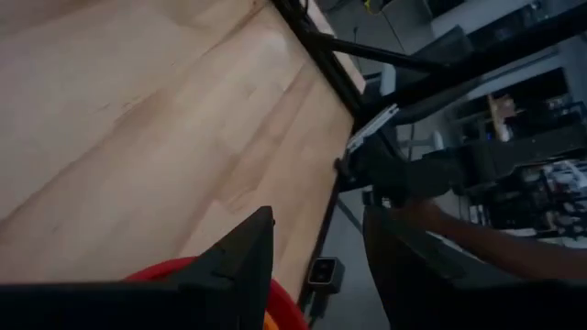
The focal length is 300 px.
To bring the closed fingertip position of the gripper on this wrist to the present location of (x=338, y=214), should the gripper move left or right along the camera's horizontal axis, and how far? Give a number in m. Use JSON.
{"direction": "right", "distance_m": 0.075}

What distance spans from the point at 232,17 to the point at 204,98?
0.181 metres

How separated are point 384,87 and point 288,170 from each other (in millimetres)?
1044

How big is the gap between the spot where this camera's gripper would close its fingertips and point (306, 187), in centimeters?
42.2

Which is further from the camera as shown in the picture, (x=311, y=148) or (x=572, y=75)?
(x=572, y=75)

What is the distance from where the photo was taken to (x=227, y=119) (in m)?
0.434

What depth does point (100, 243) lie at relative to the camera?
27.6 cm

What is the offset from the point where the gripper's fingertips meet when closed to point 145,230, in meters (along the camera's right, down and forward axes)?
(-0.167, 0.046, 0.199)

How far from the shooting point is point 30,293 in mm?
34

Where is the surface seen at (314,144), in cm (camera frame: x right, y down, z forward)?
(3.6, -4.6, 58.4)

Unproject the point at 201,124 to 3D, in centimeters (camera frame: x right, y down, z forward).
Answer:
(-12.6, -5.9, 39.7)

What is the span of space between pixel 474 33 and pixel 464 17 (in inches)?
11.01

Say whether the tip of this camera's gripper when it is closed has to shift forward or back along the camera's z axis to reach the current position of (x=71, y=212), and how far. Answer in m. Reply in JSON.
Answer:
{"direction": "forward", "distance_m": 0.156}

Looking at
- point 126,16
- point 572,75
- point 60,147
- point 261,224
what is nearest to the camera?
point 261,224

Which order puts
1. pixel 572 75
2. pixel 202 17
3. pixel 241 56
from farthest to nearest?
pixel 572 75, pixel 241 56, pixel 202 17

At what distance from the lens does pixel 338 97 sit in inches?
28.10

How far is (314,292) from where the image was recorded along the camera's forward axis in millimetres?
462

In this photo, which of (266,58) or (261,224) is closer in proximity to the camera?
(261,224)

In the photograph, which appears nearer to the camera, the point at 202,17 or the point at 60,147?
the point at 60,147

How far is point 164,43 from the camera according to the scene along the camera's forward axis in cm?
38.5

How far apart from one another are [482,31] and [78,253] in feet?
17.939

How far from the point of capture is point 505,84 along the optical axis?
4379 mm

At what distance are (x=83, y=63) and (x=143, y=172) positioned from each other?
127 millimetres

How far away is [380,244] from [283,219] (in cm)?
38.5

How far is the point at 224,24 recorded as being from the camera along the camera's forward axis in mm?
479

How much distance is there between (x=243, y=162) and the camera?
0.435 meters

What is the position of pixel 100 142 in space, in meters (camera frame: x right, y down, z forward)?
(-0.197, -0.026, 0.298)
